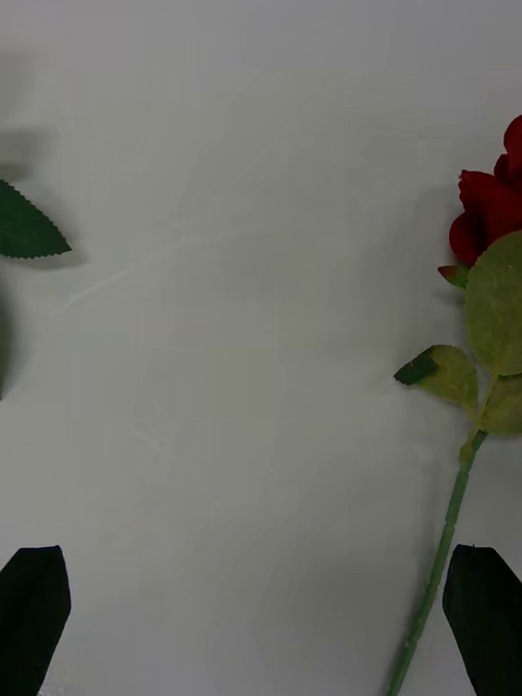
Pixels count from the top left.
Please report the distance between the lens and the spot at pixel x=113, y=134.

The range from the camera to the spot at pixel x=113, y=134 is 0.206 m.

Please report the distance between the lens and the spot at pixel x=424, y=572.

The range from the camera to the spot at pixel x=424, y=572 is 0.223 m.

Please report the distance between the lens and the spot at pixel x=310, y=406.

The range from the camera to the spot at pixel x=310, y=406 is 0.216 m.

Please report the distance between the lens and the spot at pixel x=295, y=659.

The range from the camera to the spot at pixel x=295, y=659 is 0.229 m.

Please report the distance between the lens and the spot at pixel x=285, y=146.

The range from the camera to the spot at pixel x=285, y=146 is 0.205 m.

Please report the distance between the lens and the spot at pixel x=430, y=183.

The range from the camera to the spot at pixel x=430, y=183 is 0.206 m.

